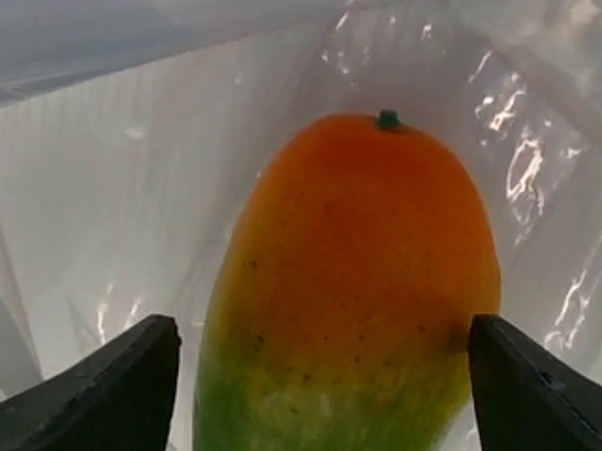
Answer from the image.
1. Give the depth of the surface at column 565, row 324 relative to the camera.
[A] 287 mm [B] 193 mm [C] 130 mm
[B] 193 mm
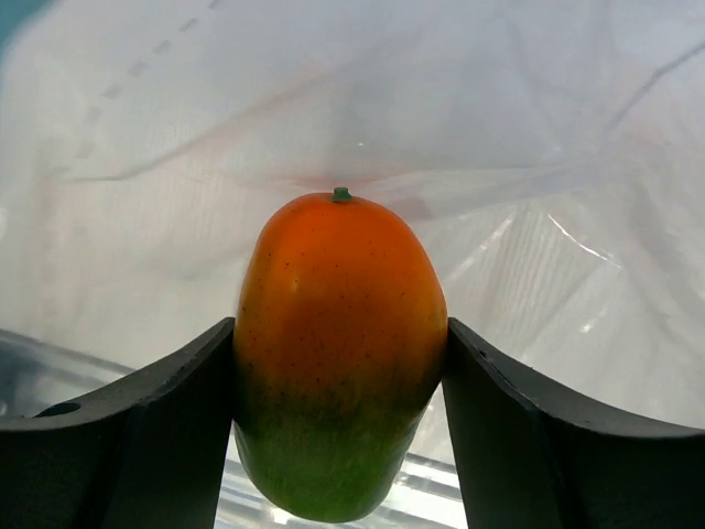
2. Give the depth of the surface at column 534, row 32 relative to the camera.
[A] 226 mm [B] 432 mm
[A] 226 mm
